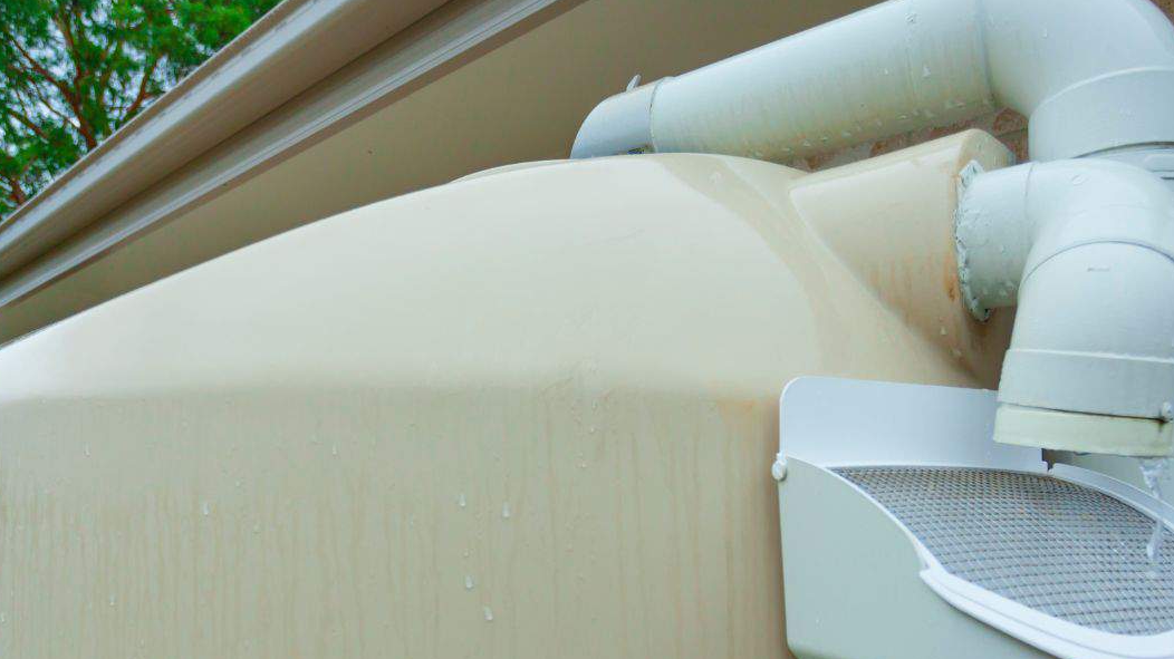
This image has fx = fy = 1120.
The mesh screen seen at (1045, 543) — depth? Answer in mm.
579
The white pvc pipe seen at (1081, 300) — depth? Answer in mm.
571
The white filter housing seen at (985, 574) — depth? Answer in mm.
541
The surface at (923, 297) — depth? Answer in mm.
707
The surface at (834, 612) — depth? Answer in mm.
579
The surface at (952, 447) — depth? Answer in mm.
676
